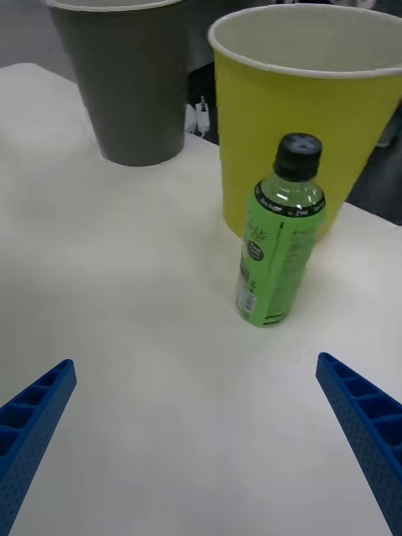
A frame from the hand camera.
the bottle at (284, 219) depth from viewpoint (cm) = 25
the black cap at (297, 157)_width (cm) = 3
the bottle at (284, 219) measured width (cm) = 6
